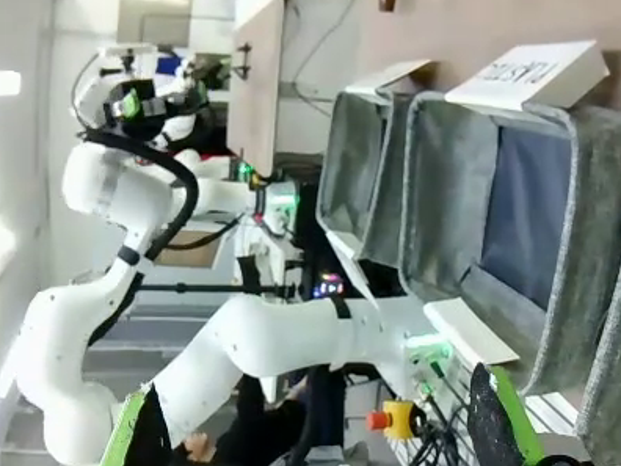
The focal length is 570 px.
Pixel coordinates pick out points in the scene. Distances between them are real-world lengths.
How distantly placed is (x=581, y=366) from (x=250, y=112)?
2.03 metres

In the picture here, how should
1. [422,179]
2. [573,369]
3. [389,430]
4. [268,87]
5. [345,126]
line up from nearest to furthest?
[573,369] → [422,179] → [345,126] → [389,430] → [268,87]

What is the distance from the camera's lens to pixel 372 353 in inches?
38.52

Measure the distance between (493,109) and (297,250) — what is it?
5.587 feet

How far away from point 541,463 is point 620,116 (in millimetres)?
369

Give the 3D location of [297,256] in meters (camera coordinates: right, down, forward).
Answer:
(-0.049, 0.087, 2.136)

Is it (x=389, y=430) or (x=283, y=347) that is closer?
(x=283, y=347)

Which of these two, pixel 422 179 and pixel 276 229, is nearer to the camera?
pixel 422 179

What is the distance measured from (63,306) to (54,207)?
520.1 centimetres

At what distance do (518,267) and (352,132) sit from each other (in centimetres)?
45.3

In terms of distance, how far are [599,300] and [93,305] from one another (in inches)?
27.73

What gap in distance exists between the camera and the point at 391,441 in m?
1.12

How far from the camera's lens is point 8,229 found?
4.30 metres

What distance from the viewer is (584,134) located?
0.35m

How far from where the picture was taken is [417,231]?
25.60 inches

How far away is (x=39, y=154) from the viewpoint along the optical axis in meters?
5.07

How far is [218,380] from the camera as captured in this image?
892 millimetres

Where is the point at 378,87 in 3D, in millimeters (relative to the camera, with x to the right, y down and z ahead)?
(91, -194, 744)

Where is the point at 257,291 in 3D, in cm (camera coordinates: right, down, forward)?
(-19.8, 21.8, 215.2)

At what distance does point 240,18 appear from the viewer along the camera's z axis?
8.271 feet

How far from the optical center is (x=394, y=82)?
0.80m

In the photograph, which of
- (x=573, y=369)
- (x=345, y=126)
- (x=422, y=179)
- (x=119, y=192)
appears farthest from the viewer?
(x=345, y=126)

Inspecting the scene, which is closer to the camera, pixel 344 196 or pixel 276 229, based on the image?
pixel 344 196
